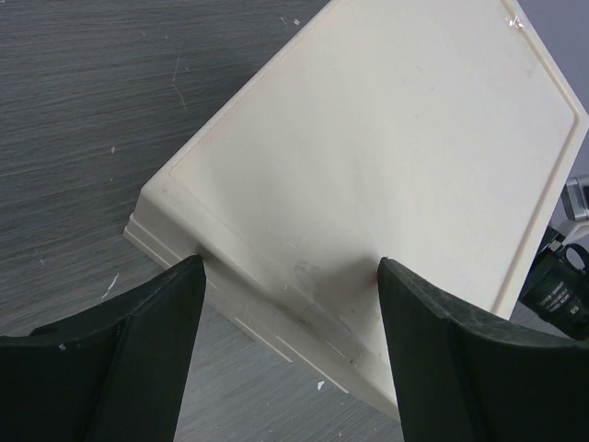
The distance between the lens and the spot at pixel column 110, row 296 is 31.4 cm.
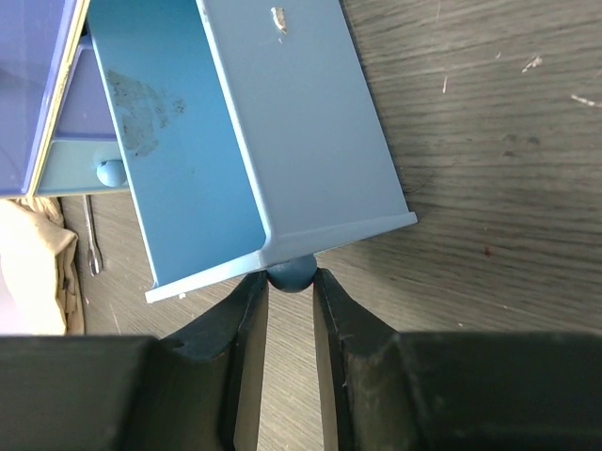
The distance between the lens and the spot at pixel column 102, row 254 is 41.0 cm.
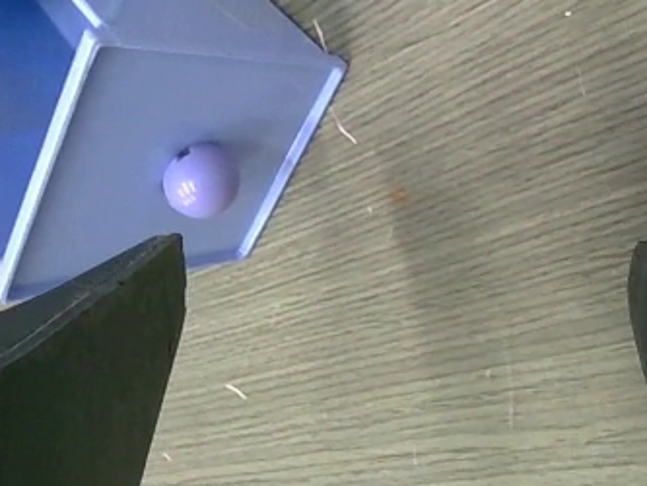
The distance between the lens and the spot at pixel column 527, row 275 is 17.6 cm.
